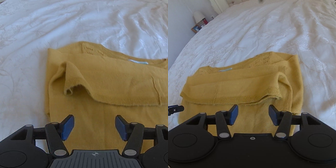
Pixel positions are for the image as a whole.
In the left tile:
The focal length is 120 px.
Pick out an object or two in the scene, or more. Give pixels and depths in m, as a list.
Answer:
- white embroidered bedspread (24, 39): 0.282 m
- mustard-yellow knit sweater (112, 86): 0.218 m

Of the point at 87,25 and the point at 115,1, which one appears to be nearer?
the point at 87,25

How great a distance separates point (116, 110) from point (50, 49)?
0.185m

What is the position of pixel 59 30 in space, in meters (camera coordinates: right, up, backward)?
(-0.071, 0.152, -0.310)

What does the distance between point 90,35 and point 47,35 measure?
0.390 feet

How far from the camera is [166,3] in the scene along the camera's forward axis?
3.395 feet

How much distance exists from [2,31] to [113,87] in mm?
393

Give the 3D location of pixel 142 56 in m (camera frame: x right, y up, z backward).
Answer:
(0.158, 0.077, -0.289)

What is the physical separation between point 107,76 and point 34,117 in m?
0.154

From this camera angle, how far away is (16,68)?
224mm

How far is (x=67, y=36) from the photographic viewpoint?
0.297 meters

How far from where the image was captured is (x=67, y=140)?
0.162m

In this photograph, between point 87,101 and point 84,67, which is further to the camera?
point 84,67

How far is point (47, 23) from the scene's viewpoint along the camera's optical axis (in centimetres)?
33.2

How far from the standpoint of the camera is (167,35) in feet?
1.407

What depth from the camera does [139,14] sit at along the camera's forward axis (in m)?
0.507

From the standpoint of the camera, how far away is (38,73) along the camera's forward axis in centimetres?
22.2

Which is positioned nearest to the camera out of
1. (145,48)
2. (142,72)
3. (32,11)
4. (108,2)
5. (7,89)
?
(7,89)
